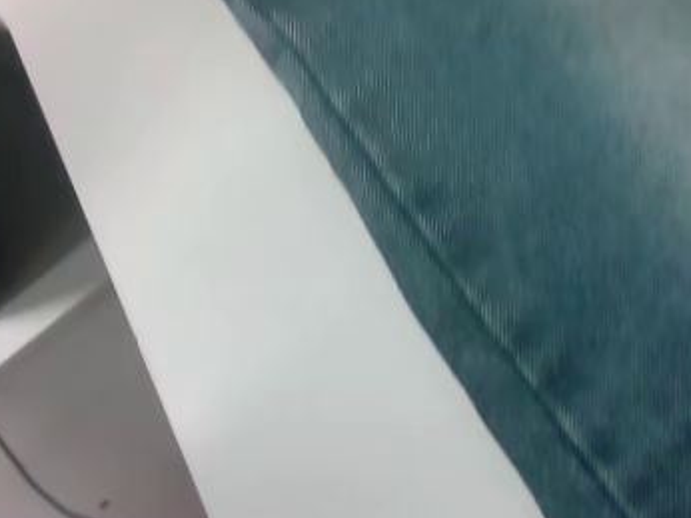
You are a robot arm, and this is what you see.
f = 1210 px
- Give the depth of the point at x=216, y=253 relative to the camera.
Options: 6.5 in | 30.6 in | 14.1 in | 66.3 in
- 14.1 in
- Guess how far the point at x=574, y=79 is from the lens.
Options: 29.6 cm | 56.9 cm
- 29.6 cm
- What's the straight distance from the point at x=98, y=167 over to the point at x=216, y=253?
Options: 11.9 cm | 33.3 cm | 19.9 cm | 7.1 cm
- 7.1 cm
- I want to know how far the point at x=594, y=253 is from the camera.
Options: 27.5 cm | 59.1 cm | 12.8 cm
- 27.5 cm
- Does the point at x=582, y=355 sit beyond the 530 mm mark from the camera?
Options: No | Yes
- No
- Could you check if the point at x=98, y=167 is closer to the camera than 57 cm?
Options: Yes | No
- Yes
